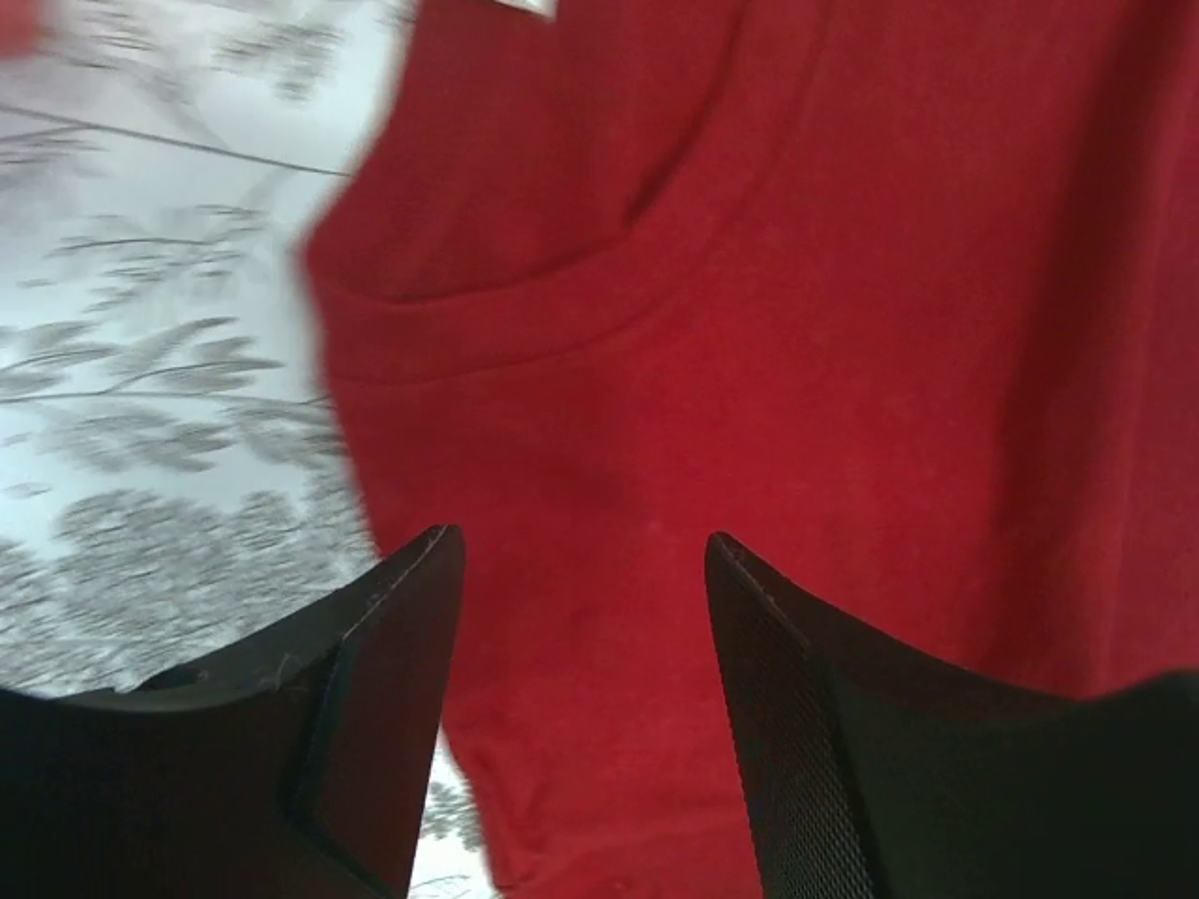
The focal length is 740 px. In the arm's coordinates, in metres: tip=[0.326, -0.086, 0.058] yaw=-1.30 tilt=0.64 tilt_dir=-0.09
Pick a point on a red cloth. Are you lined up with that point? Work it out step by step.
Red cloth: at (797, 276)
Going straight down, the gripper lands at: (538, 481)
Error right in the picture ≈ 0.067 m
Error up in the picture ≈ 0.051 m
Picture right, in the arm's axes = (cos(yaw), sin(yaw)) = (cos(-1.30), sin(-1.30)) = (0.267, -0.964)
Picture up, in the arm's axes = (-sin(yaw), cos(yaw)) = (0.964, 0.267)
Move = error right · picture right + error up · picture up = 0.067 · (0.267, -0.964) + 0.051 · (0.964, 0.267) = (0.067, -0.051) m
Goal = tip + move = (0.326, -0.086) + (0.067, -0.051) = (0.393, -0.137) m
Length of the move = √(0.067² + (-0.051)²) = 0.084 m
Lined up (within 0.02 m)? 0.084 ≥ 0.02, so no
